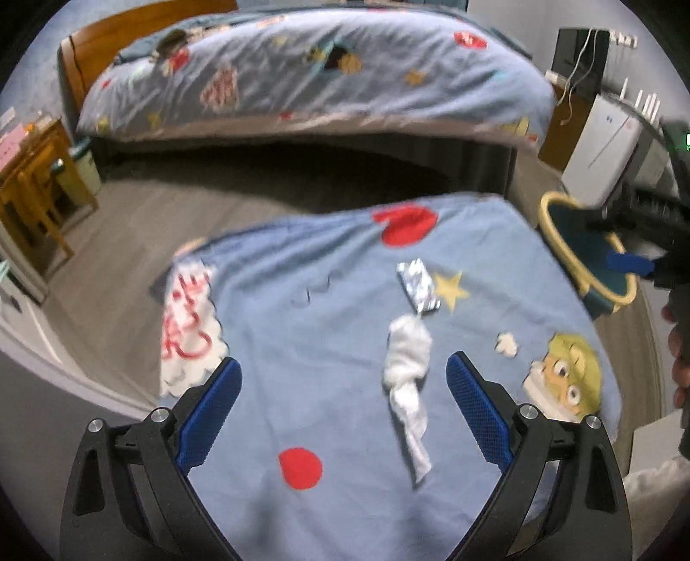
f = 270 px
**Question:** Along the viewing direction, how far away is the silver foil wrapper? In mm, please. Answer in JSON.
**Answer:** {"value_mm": 272}

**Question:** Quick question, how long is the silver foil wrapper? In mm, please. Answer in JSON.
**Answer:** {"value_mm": 62}

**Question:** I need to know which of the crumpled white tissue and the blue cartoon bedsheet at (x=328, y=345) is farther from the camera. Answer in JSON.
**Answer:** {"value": "blue cartoon bedsheet"}

